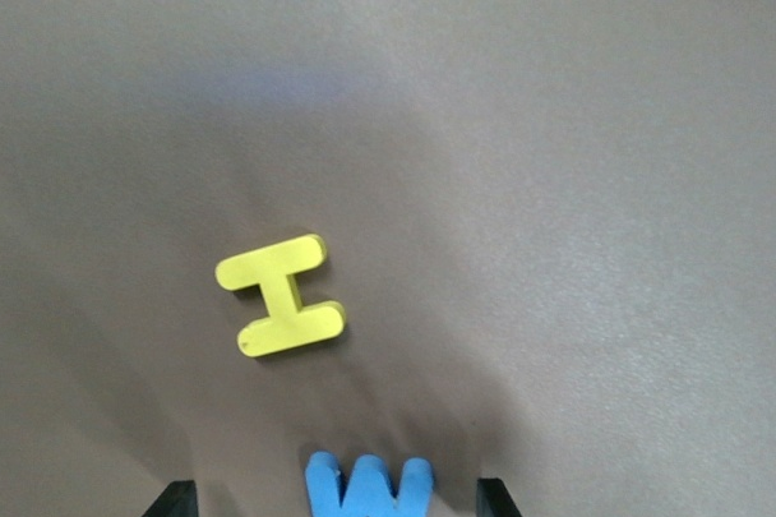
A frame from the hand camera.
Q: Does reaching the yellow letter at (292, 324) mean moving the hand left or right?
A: Left.
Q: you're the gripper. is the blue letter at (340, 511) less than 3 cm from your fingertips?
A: Yes.
